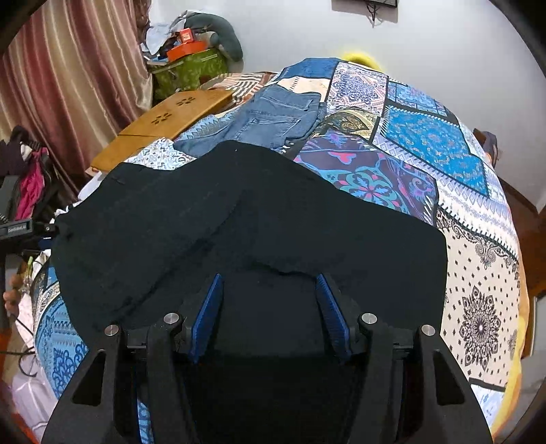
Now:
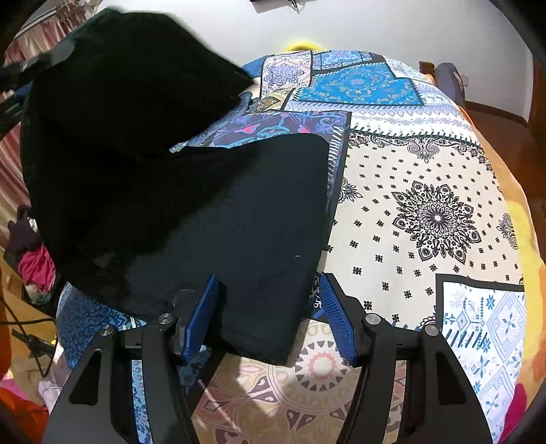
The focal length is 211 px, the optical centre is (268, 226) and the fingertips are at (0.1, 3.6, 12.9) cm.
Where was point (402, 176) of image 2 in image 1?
[468, 278]
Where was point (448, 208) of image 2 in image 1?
[488, 320]
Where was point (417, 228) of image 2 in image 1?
[468, 336]
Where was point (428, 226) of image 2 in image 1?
[474, 335]
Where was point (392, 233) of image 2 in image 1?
[458, 342]
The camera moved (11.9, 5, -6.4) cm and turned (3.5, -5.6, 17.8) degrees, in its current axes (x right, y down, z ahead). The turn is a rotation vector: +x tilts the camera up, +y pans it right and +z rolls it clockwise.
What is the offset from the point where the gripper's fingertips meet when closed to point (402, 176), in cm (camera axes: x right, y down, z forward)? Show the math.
In image 1: (468, 278)
Lens distortion: too large to triangulate
Estimated depth ≈ 20.2 cm
Right of the camera ≈ 15.5 cm
Down from the camera ≈ -5.8 cm
Offset = (right, down, depth) - fingertips = (15.5, -5.8, 20.2) - (0.1, 3.6, 12.9) = (15.4, -9.4, 7.3) cm
Would the fingertips close on that exact spot? no
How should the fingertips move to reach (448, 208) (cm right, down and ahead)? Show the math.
In image 1: (488, 320)
Lens distortion: too large to triangulate
Estimated depth ≈ 15.7 cm
Right of the camera ≈ 18.6 cm
Down from the camera ≈ -1.8 cm
Offset = (right, down, depth) - fingertips = (18.6, -1.8, 15.7) - (0.1, 3.6, 12.9) = (18.5, -5.4, 2.8) cm
Would the fingertips close on that exact spot? no
